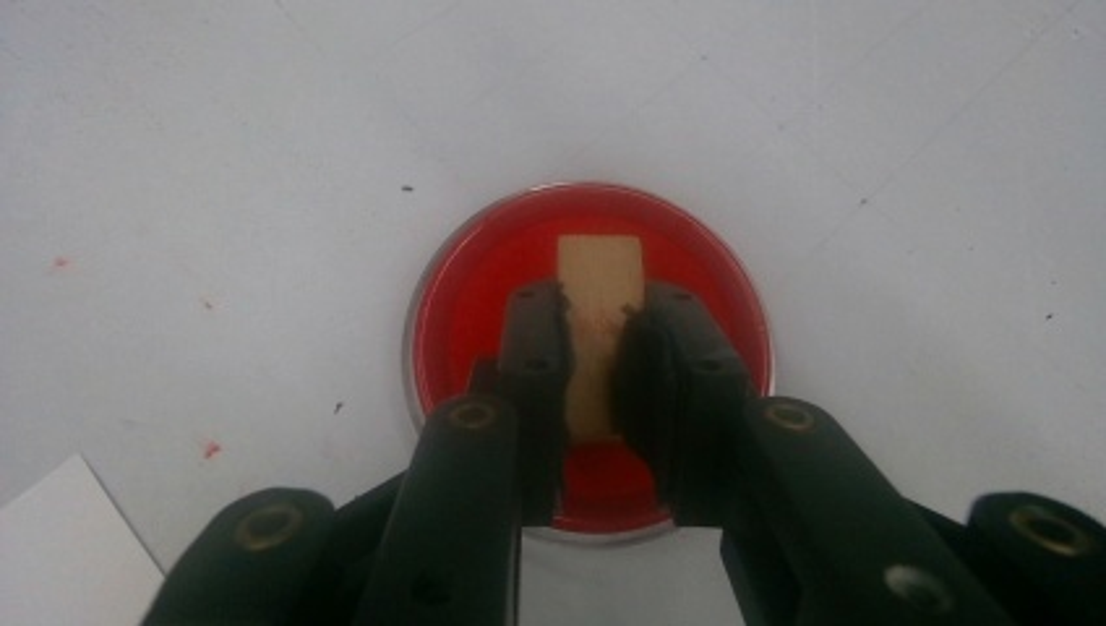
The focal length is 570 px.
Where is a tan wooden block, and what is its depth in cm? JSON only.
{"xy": [596, 293], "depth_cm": 9.7}
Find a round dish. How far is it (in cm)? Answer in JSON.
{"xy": [489, 269], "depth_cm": 12.5}
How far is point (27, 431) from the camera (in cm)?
12.3
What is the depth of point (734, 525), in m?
0.075
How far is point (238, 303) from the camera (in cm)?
13.3
